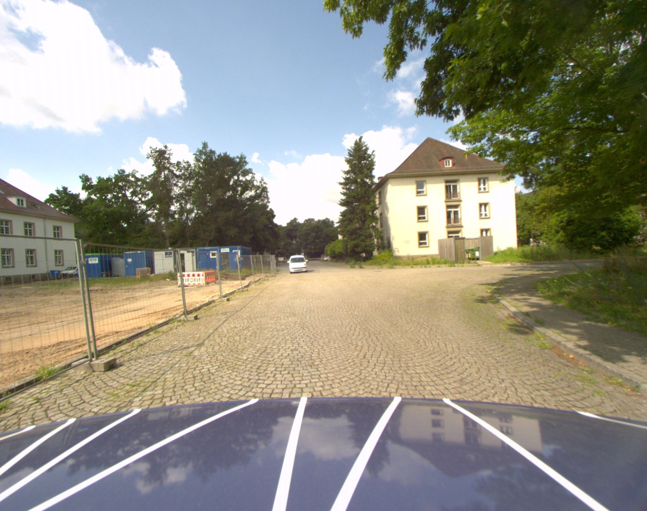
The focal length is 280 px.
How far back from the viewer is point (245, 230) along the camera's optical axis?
5779cm

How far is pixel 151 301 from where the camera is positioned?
576 inches

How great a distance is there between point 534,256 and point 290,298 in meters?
25.9

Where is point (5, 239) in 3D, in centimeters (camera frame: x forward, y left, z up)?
(3234, 4038, 197)

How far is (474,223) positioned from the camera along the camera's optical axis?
129ft

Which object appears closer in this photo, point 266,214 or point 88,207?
point 88,207

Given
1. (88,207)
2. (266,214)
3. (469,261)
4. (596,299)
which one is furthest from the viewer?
(266,214)

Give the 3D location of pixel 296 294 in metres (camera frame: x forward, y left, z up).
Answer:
(12.55, 1.26, -1.78)

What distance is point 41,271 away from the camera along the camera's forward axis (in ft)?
121

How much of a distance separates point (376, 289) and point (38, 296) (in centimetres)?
2510

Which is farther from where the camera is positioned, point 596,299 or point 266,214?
point 266,214

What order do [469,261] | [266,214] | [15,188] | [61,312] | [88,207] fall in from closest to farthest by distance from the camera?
[61,312] < [469,261] < [15,188] < [88,207] < [266,214]

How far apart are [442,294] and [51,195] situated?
81546mm

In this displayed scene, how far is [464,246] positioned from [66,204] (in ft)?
256

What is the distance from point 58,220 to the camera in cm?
4003

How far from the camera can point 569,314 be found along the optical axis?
22.9 feet

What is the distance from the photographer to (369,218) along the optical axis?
3786cm

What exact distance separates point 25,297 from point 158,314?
18.0 m

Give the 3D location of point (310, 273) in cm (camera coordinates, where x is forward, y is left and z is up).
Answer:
(2600, 132, -169)

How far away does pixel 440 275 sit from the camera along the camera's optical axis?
725 inches

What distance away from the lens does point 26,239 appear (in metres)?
35.0

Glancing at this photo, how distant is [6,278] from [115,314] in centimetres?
3738

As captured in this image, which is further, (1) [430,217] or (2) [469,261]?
(1) [430,217]
